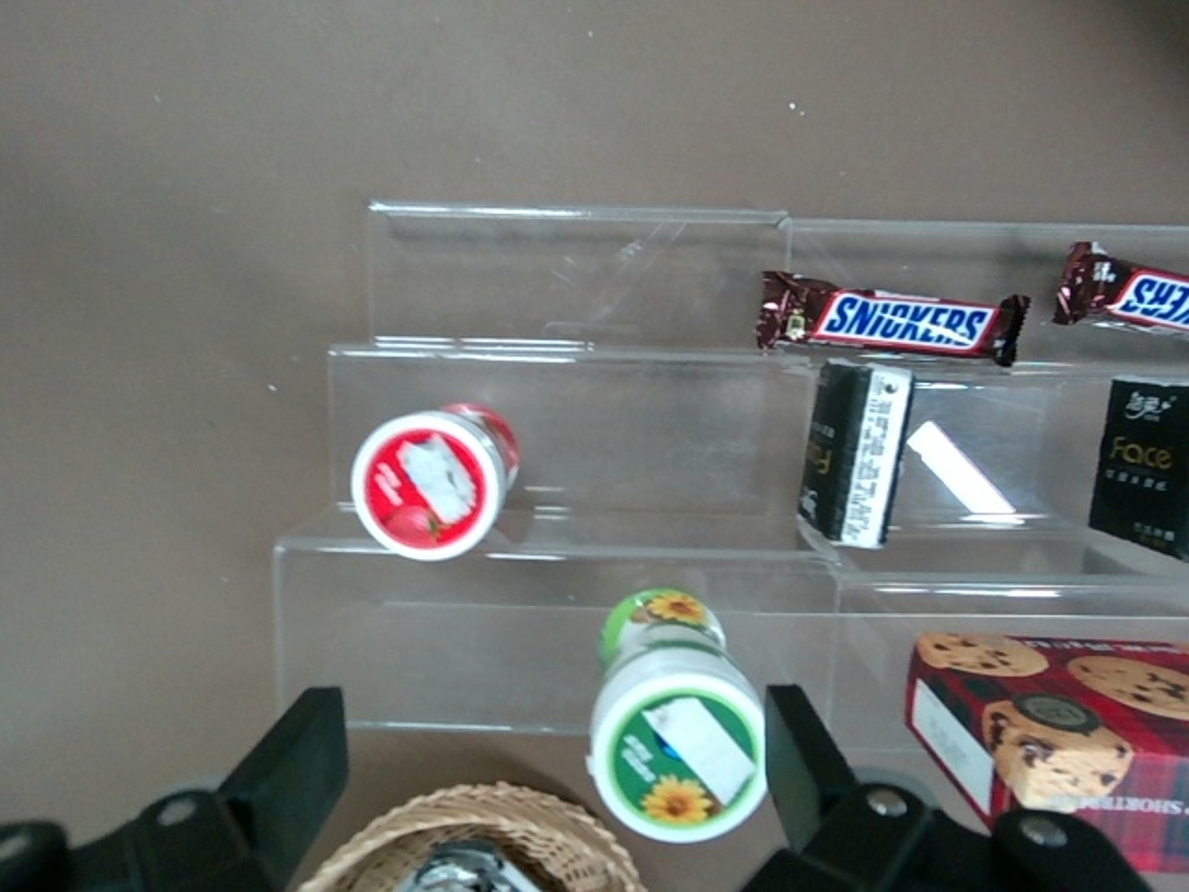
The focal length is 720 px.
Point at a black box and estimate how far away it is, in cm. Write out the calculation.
Pixel: (1145, 461)
Opposite edges: (1138, 381), (1138, 543)
Size in the image = 543 − 381 = 162 px
Physical size ≈ 7.2 cm
Depth = focal length × physical size / size in the image = 720 × 7.2 / 162 = 32.0 cm
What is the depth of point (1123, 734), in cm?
22.0
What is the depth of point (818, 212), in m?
0.418
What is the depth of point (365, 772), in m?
0.458
